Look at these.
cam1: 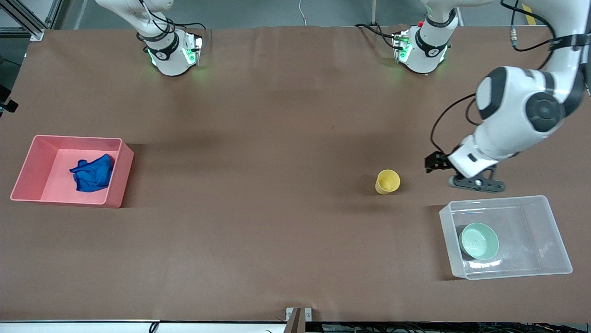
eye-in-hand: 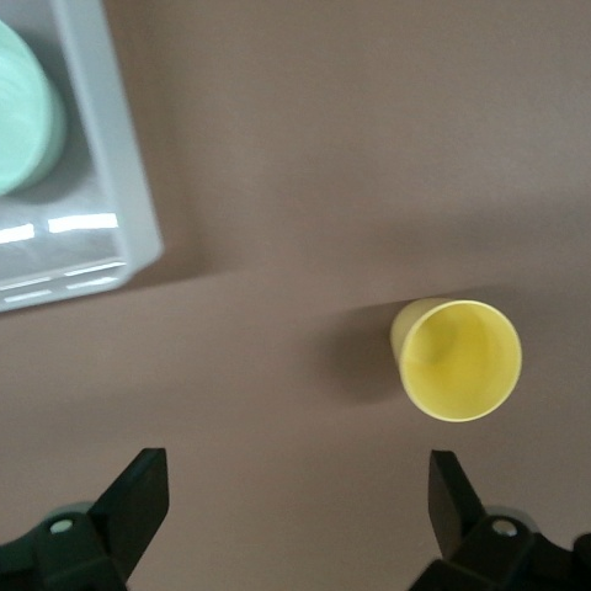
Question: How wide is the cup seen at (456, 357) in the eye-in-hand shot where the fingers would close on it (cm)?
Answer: 8.0 cm

